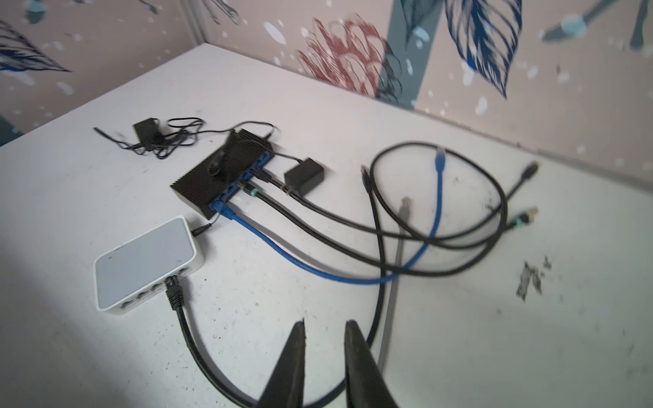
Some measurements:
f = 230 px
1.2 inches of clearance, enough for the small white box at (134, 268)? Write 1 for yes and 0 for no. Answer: 0
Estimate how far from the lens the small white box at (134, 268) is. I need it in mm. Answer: about 258 millimeters
